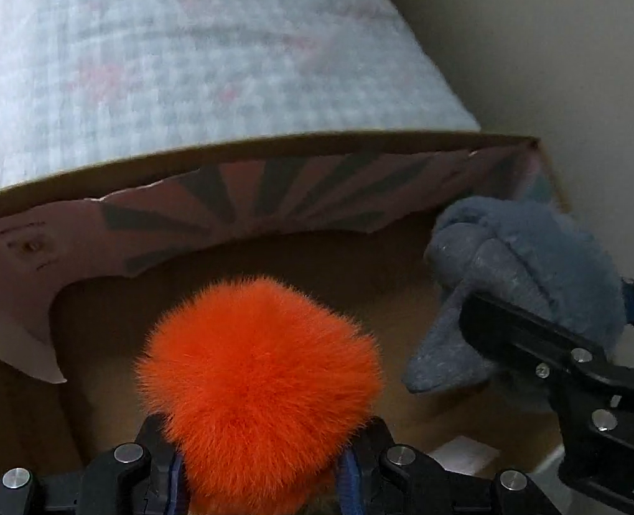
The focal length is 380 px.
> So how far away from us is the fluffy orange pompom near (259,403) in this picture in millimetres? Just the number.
80
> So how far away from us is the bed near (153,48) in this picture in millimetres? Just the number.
276
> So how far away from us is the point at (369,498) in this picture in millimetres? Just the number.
67
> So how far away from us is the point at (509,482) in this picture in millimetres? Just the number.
67
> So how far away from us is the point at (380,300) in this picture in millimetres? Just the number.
261
